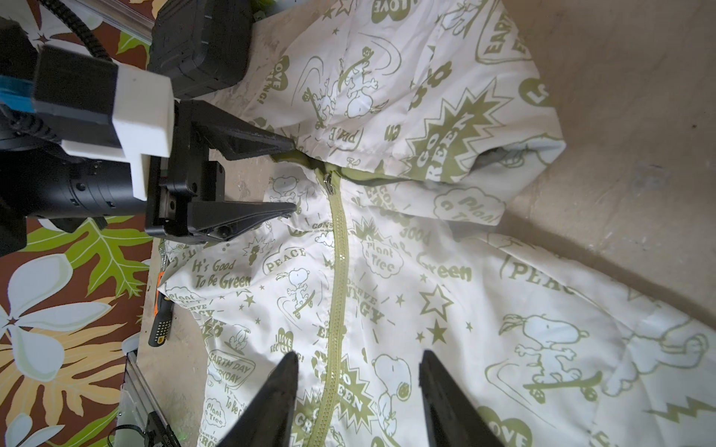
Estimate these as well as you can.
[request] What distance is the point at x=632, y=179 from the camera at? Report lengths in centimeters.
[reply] 15cm
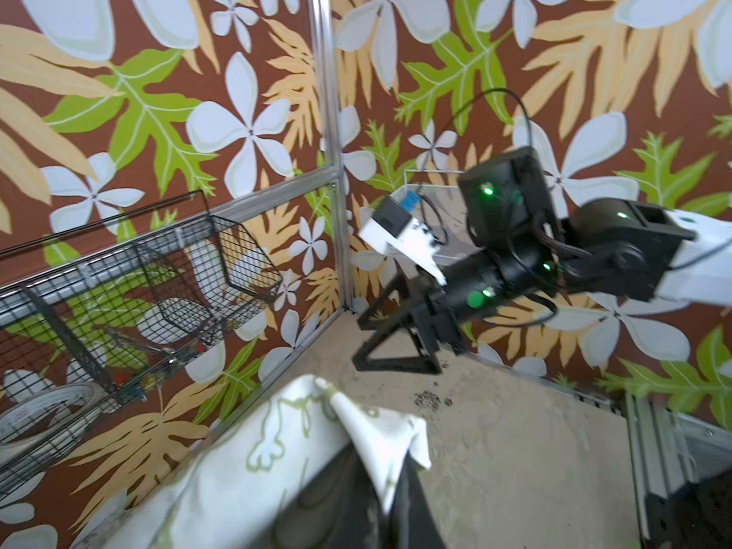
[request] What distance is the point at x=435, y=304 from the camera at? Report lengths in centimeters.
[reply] 26cm
